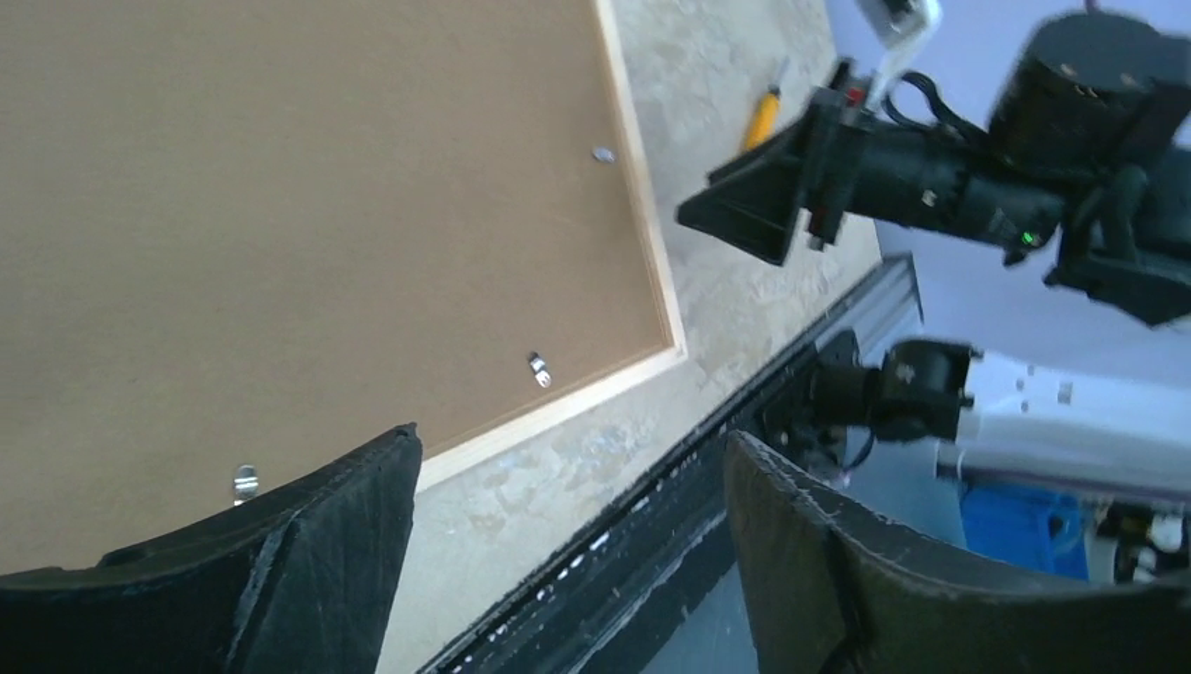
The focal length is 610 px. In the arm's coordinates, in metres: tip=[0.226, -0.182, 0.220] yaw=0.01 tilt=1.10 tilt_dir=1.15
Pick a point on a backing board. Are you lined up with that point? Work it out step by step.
Backing board: pixel (320, 218)
Going straight down, the gripper lands at: (327, 420)
Gap right in the image ≈ -0.010 m
Gap up in the image ≈ 0.102 m
Image right, in the arm's axes = (cos(yaw), sin(yaw)) = (cos(0.01), sin(0.01)) = (1.000, 0.010)
Image up, in the arm's axes = (-sin(yaw), cos(yaw)) = (-0.010, 1.000)
Move = gap right × image right + gap up × image up = -0.010 × (1.000, 0.010) + 0.102 × (-0.010, 1.000) = (-0.011, 0.102) m
New position = tip + move = (0.226, -0.182) + (-0.011, 0.102) = (0.215, -0.080) m
Distance to move = √((-0.011)² + 0.102²) = 0.103 m
Lined up (within 0.02 m)? 0.103 ≥ 0.02, so no
